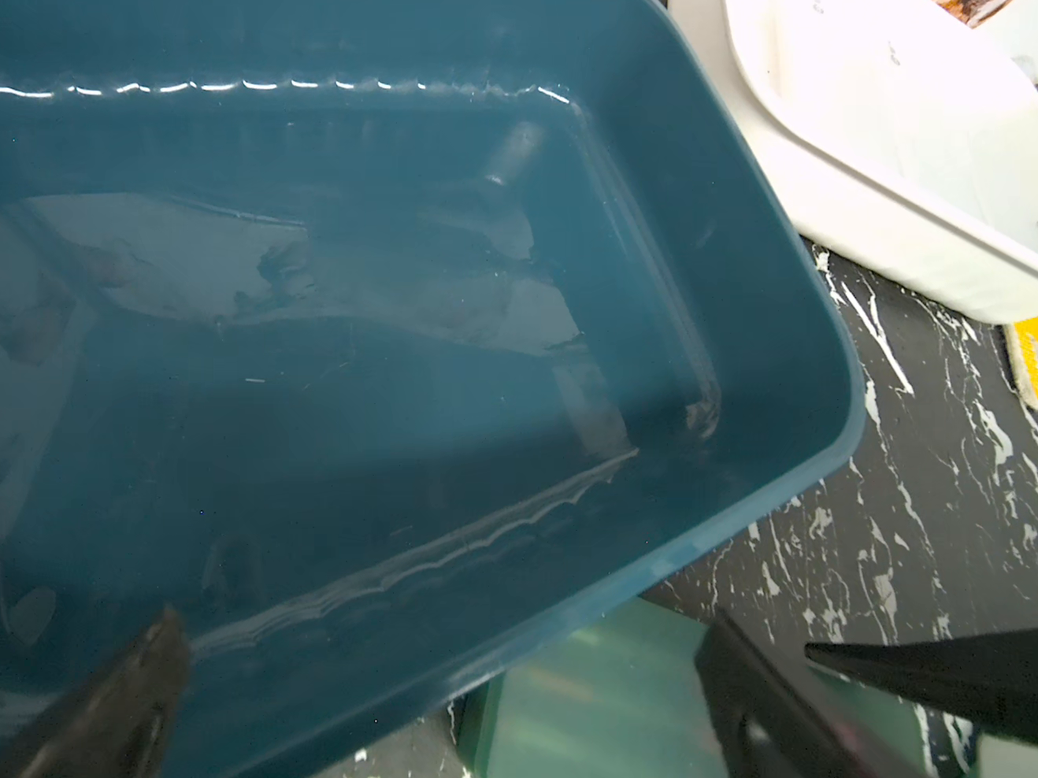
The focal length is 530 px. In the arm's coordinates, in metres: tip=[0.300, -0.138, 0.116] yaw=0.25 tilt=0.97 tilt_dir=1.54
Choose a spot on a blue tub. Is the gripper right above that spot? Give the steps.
Blue tub: pixel (268, 283)
Where the gripper would land: (339, 625)
Error right in the image ~ -0.039 m
Error up in the image ~ 0.114 m
Image right, in the arm's axes = (cos(yaw), sin(yaw)) = (cos(0.25), sin(0.25)) = (0.969, 0.247)
Image up, in the arm's axes = (-sin(yaw), cos(yaw)) = (-0.247, 0.969)
Move = error right * image right + error up * image up = -0.039 * (0.969, 0.247) + 0.114 * (-0.247, 0.969) = (-0.066, 0.101) m
New position = tip + move = (0.300, -0.138) + (-0.066, 0.101) = (0.234, -0.037) m
Distance to move = sqrt((-0.066)**2 + 0.101**2) = 0.121 m
Lined up (within 0.02 m)? 0.121 >= 0.02, so no
